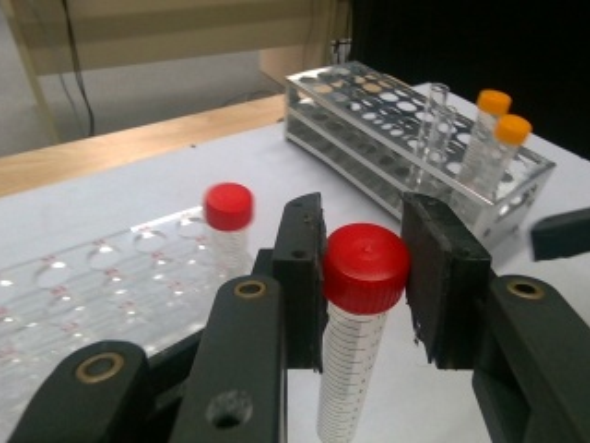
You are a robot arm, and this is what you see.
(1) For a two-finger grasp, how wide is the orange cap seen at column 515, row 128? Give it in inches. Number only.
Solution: 0.7
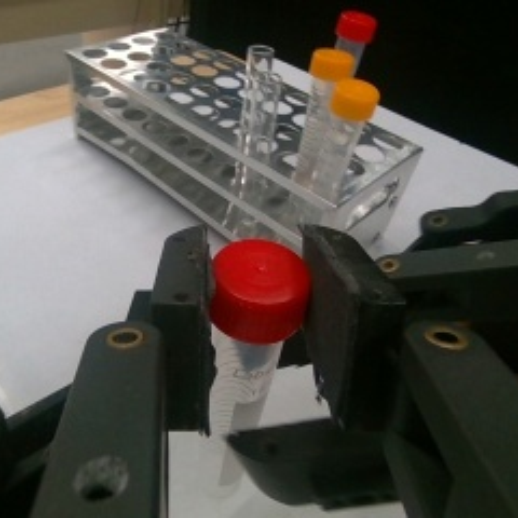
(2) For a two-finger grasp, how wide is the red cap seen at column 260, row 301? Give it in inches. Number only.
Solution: 0.7
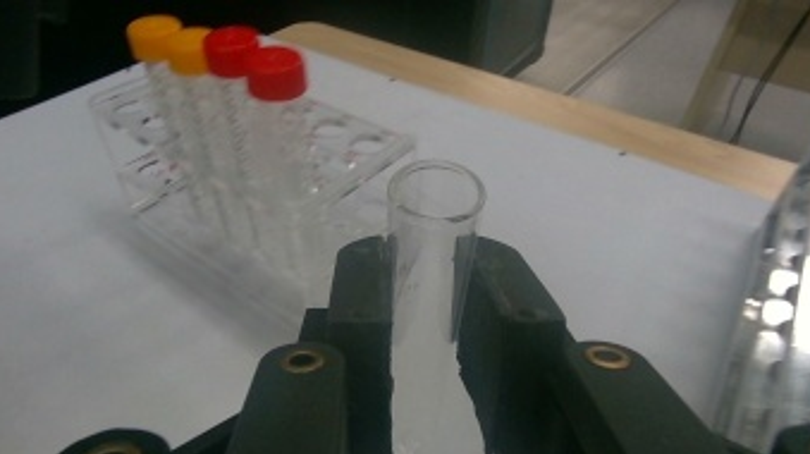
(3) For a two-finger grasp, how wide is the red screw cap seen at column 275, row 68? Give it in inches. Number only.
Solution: 0.7
